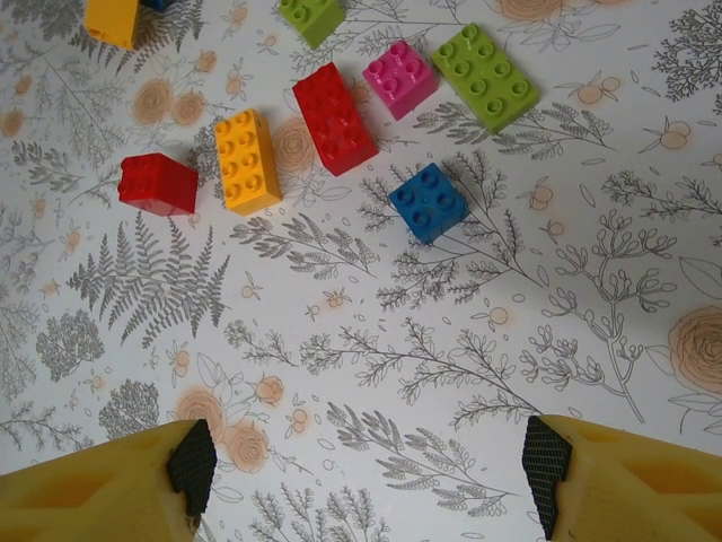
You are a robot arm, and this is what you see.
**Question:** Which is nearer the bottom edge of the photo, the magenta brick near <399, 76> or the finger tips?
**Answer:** The finger tips

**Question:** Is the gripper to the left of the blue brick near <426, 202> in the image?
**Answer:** Yes

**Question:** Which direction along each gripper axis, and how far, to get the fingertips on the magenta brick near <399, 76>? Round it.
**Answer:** 2 cm right, 7 cm up, 21 cm forward

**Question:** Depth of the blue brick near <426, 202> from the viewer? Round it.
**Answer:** 24 cm

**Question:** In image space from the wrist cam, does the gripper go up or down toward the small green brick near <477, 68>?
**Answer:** Up

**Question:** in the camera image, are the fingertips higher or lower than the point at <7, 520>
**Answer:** Higher

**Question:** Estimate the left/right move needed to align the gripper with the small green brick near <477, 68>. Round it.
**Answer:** 7 cm right

